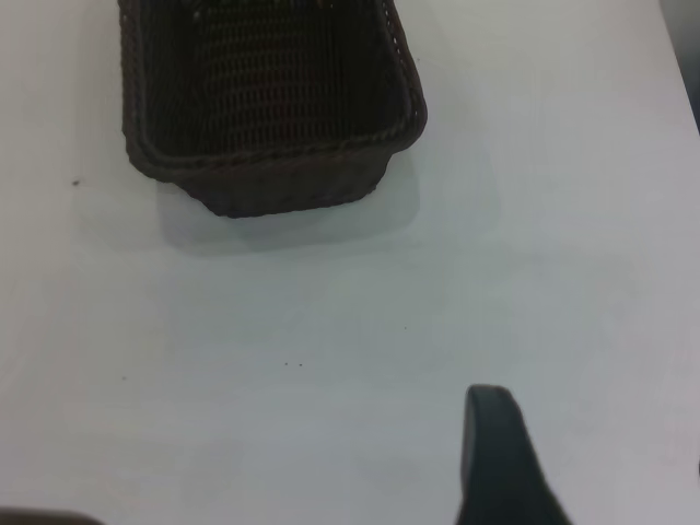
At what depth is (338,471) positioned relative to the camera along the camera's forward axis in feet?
1.395

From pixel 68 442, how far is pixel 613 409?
35.9 centimetres

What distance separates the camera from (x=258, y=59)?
0.590 metres

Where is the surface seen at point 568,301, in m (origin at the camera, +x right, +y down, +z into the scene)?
(0.167, 0.025, 0.497)

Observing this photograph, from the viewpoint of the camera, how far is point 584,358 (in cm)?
47.3

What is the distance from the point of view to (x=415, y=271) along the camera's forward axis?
507mm

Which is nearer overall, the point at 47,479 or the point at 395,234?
the point at 47,479

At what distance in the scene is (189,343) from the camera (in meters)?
0.468

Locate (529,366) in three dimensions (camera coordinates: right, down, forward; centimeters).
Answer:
(13.0, 6.9, 46.8)

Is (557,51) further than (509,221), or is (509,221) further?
(557,51)

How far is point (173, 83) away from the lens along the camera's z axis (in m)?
0.522

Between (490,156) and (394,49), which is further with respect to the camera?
(490,156)

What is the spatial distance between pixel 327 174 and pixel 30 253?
237 mm

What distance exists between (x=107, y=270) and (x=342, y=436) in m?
0.215

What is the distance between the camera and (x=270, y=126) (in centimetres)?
55.1

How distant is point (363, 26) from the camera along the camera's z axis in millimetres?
515

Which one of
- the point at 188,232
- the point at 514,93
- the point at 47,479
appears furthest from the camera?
the point at 514,93

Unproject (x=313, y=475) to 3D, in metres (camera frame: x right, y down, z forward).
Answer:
(-0.020, 0.131, 0.423)

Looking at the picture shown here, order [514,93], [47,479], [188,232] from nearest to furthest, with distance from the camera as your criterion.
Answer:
[47,479] < [188,232] < [514,93]

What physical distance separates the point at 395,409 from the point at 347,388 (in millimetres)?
35

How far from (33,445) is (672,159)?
541mm

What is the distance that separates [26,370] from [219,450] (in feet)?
0.475

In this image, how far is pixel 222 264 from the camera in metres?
0.505
